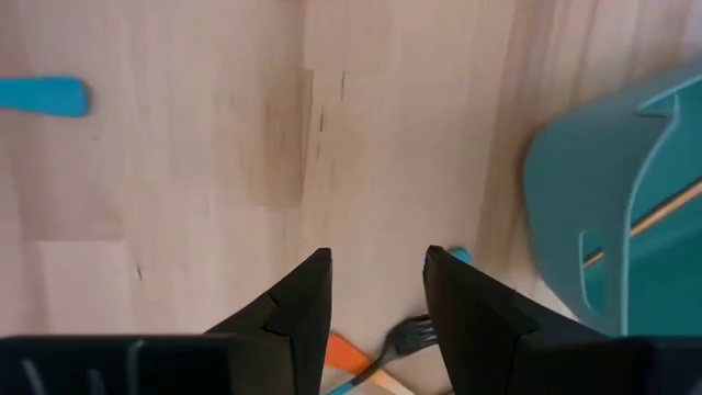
**Would someone who claims the blue handle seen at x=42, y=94 lies right of the image centre be mistaken?**
Yes.

**If the gripper pushed the blue handle sideways away from itself, which way would the blue handle slide, right or left, from the camera's view?**
Left.

